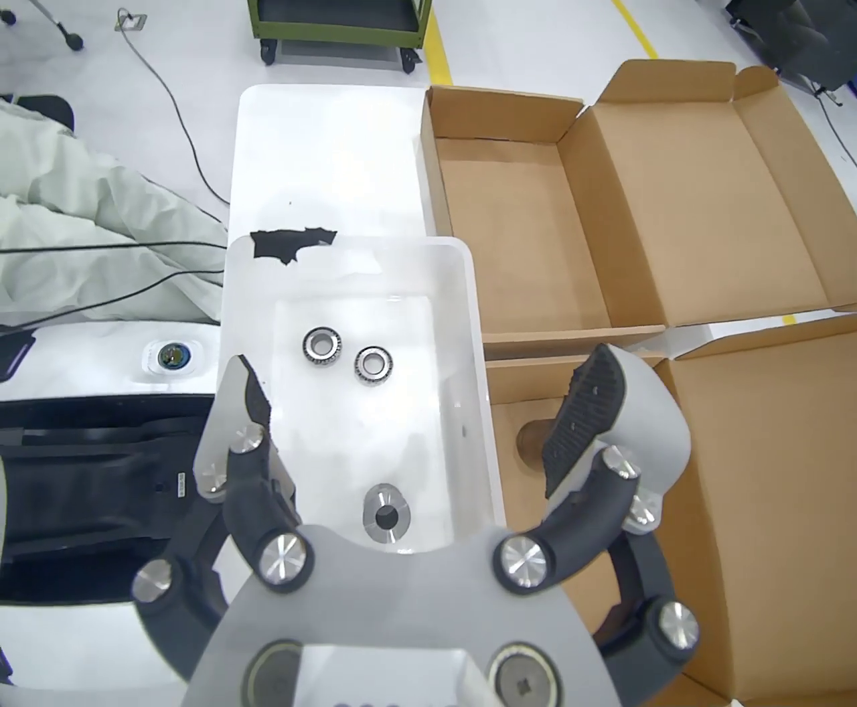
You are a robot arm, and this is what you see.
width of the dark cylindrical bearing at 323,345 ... 3.7 centimetres
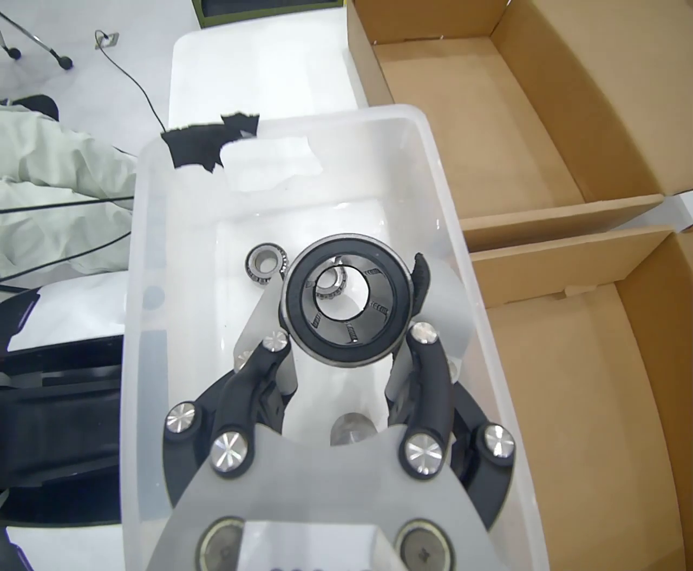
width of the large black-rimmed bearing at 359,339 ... 5.1 centimetres
